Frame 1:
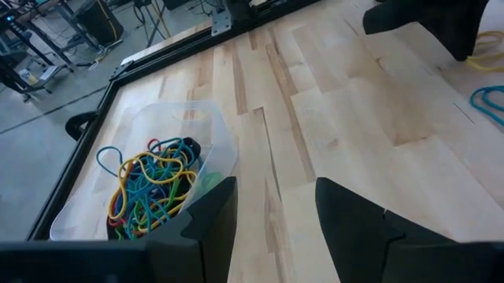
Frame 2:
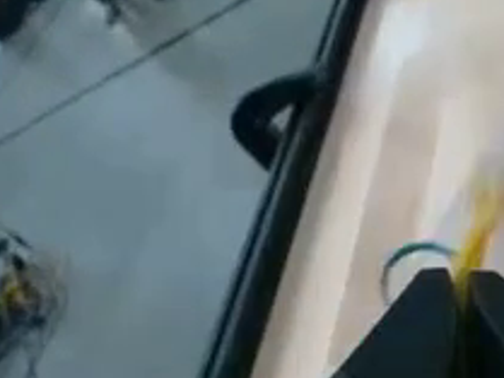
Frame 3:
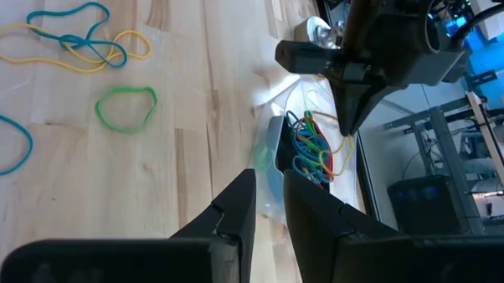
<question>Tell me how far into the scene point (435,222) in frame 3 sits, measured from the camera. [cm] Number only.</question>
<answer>236.2</answer>
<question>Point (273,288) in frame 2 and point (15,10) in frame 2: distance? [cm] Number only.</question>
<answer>535.6</answer>
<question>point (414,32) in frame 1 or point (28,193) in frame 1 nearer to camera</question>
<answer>point (414,32) in frame 1</answer>
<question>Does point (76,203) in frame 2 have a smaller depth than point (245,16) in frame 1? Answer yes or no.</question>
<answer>no</answer>
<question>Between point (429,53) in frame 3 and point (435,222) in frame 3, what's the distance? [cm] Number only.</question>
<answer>270.8</answer>
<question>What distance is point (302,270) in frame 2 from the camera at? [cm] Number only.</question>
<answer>44.3</answer>
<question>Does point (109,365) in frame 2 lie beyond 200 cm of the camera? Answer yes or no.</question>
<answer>yes</answer>
